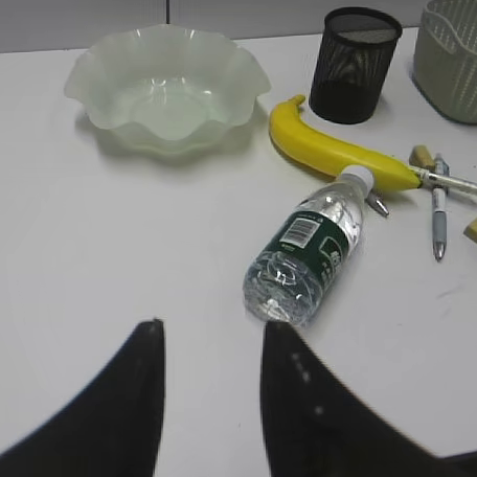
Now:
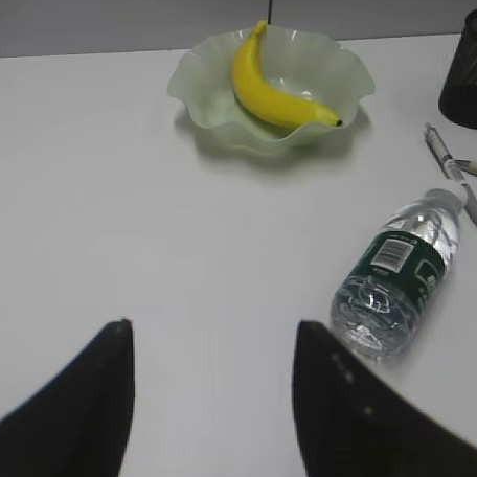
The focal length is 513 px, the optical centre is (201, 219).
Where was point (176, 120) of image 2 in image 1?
[76, 122]
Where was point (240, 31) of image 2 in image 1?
[137, 31]
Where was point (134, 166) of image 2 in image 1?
[33, 171]
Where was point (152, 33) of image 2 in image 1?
[47, 33]
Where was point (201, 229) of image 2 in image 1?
[106, 231]
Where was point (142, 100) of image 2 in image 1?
[40, 102]
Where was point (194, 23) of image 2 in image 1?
[90, 23]
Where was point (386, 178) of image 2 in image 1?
[285, 171]
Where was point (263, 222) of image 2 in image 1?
[169, 220]
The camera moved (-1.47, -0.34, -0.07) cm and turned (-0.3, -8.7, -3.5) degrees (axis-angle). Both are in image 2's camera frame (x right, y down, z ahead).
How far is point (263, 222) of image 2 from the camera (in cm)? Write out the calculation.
Match in image 1: (169, 220)
Lens distortion: small
Without the rotation = (169, 220) rotated by (0.3, 8.7, 3.5) degrees = (247, 218)
Shift in x = 247 - 263 = -16 px
Pixels from centre = 247 - 201 = 46 px
Depth = (focal length · move right - pixels from centre · move ahead) / shift = (513 · (-1.47) - 46 · (-0.07)) / (-16) = (-754.11 - (-3.22)) / (-16) = -750.89 / (-16) = 46.9 cm
